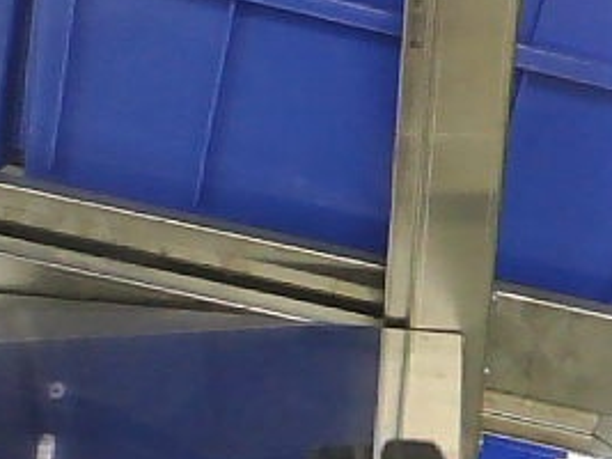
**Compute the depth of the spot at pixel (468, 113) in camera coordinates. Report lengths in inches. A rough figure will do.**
About 25 in

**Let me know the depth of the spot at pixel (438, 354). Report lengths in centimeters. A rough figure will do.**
About 64 cm

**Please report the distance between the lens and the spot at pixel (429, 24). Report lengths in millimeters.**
About 632 mm

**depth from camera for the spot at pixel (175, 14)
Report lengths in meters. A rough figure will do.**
About 0.74 m

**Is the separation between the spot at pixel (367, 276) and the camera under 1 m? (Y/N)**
Y

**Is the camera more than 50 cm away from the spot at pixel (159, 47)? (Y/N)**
Y

